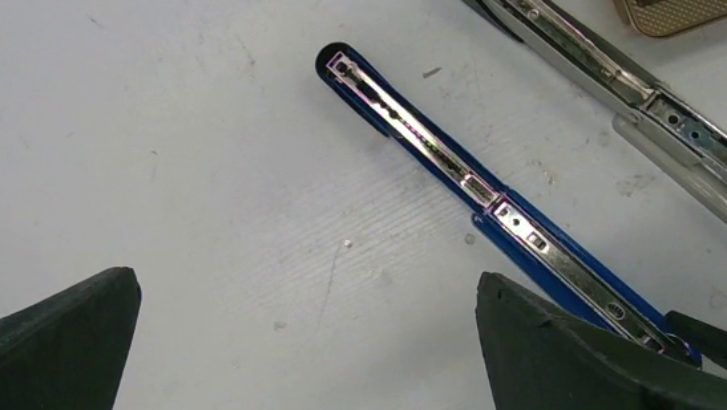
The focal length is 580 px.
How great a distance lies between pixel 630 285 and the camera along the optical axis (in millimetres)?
348

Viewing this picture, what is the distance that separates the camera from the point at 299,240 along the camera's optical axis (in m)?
0.385

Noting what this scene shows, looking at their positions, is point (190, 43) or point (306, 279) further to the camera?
point (190, 43)

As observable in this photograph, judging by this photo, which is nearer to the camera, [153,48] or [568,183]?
[568,183]

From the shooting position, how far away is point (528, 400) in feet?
0.368

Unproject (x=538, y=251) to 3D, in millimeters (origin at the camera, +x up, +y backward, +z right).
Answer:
(-27, -334, 99)

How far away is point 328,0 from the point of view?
39.5cm

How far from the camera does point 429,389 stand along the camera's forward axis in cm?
36.3

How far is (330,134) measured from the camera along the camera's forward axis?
387mm

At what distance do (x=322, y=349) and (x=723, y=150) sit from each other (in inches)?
10.24

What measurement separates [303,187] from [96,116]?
17.3cm

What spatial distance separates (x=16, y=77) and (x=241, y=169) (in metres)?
0.206

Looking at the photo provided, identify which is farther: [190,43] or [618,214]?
[190,43]

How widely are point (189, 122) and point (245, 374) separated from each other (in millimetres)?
182

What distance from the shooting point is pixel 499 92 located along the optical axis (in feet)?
1.213

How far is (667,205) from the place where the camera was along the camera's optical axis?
13.69 inches

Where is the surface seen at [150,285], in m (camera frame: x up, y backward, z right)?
(-0.058, -0.402, -0.153)

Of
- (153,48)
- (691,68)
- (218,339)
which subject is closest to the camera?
(691,68)

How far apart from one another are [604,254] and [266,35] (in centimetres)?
26.3

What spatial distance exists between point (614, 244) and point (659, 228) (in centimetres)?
2.7

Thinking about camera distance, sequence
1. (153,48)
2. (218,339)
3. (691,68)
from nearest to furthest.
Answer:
(691,68)
(218,339)
(153,48)

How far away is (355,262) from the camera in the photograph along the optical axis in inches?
14.87

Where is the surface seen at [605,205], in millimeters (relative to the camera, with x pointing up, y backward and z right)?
(0, -354, 144)
